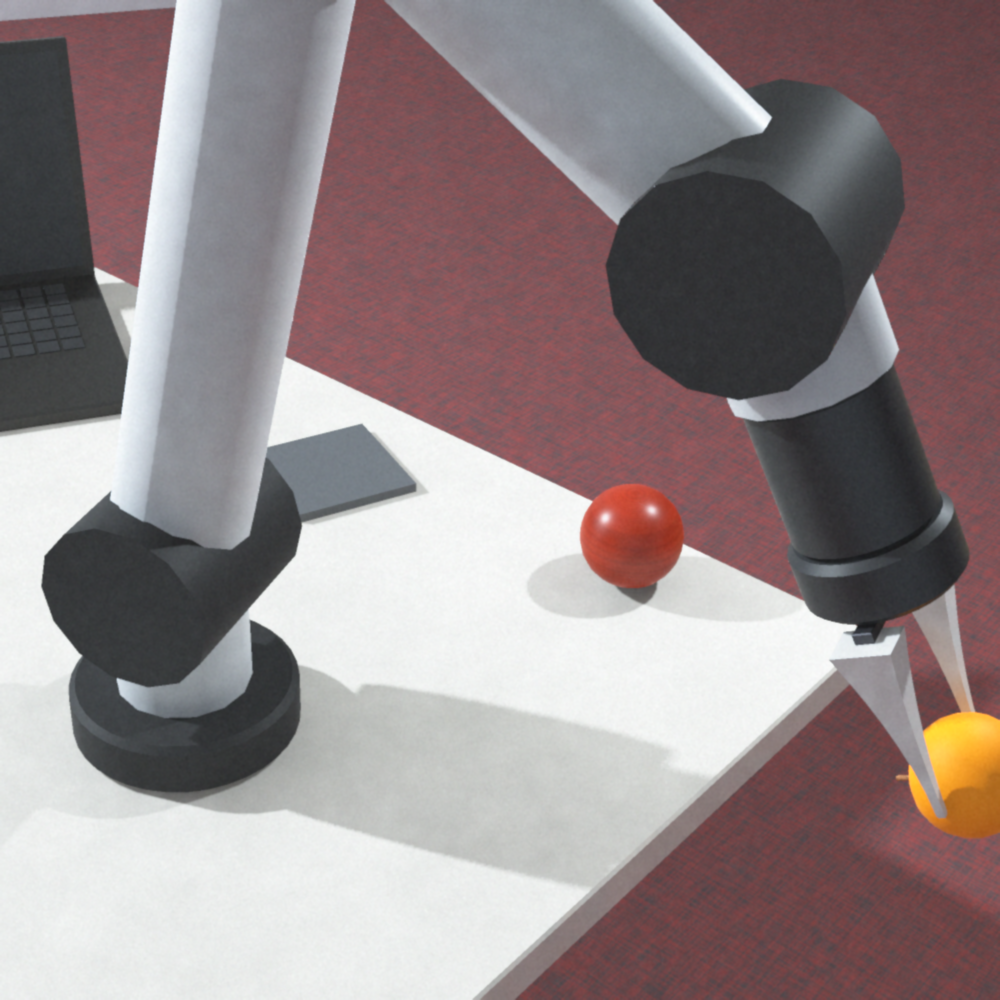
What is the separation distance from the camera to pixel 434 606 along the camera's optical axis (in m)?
1.216

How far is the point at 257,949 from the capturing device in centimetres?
96.8

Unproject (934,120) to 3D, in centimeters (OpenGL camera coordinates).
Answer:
(95.9, 83.7, -411.0)

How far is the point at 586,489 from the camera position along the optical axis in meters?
2.844

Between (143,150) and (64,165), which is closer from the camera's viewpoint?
(64,165)

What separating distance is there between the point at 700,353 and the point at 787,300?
0.155 ft

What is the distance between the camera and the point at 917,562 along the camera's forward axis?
829 mm

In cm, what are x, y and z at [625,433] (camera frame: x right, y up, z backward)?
(20.1, 10.6, -298.2)

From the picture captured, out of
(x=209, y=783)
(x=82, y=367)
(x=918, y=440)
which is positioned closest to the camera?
(x=918, y=440)

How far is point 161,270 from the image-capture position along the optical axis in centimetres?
89.9

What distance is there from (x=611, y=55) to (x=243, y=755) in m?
0.483

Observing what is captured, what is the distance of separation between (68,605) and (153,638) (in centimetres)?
5.3

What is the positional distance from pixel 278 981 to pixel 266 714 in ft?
0.563

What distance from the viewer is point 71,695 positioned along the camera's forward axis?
1081 millimetres

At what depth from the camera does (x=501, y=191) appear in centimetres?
372.7

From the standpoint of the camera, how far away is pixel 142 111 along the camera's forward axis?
4004 millimetres

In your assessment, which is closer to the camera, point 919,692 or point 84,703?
point 84,703
